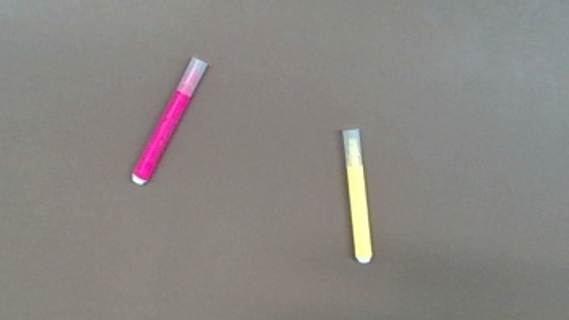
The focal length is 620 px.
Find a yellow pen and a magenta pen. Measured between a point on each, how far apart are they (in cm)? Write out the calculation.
Yellow pen: pixel (352, 142), depth ≈ 59.6 cm
Magenta pen: pixel (174, 110), depth ≈ 59.5 cm
Gap across the image ≈ 17.3 cm
Depth gap = 59.6 - 59.5 = 0.1 cm
Straight-line distance = sqrt(gap across the image^2 + depth gap^2) = sqrt(17.3^2 + 0.1^2) = 17.3 cm
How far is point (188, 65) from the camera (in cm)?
59.3
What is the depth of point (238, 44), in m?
0.589
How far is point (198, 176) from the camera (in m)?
0.611
